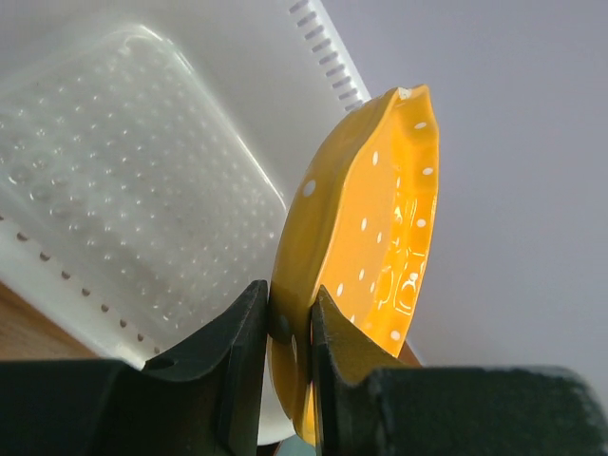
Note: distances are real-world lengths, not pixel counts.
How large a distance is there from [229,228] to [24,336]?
19.6 centimetres

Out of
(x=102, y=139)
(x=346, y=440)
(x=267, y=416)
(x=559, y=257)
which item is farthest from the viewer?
(x=559, y=257)

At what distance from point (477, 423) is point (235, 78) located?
388mm

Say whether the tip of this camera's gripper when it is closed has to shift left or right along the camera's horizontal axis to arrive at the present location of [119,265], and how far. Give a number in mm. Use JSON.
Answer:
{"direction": "left", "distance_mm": 157}

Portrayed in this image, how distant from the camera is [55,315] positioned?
6.33 inches

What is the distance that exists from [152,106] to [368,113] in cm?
27.6

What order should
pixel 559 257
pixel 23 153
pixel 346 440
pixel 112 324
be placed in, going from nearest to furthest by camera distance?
pixel 346 440 → pixel 112 324 → pixel 23 153 → pixel 559 257

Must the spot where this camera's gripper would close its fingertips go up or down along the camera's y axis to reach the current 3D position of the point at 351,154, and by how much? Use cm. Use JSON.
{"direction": "up", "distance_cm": 5.2}

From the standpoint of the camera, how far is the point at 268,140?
40.9 cm

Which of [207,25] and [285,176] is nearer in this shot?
[207,25]

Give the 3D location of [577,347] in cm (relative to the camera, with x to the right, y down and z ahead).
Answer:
(33.0, 14.4, 45.3)

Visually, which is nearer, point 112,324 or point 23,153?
point 112,324

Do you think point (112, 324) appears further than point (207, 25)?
No

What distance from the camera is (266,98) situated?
372 millimetres

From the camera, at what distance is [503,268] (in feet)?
1.381

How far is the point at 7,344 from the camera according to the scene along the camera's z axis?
0.861ft

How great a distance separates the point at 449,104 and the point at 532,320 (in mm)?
304

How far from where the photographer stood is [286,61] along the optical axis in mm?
335

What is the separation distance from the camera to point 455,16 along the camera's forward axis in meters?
0.275

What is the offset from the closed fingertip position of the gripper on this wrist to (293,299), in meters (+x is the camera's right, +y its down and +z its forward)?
(0.002, -0.001, -0.021)

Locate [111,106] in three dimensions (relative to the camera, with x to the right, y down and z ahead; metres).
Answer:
(-0.175, -0.110, 0.324)

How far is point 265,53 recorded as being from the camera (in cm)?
33.7

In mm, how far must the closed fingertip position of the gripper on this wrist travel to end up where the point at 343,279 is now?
51

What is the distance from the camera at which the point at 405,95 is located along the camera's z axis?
16.3 cm

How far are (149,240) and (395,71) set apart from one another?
269mm

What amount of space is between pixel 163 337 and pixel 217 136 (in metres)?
0.211

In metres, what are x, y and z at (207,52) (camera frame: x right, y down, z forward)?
(-0.100, -0.174, 0.359)
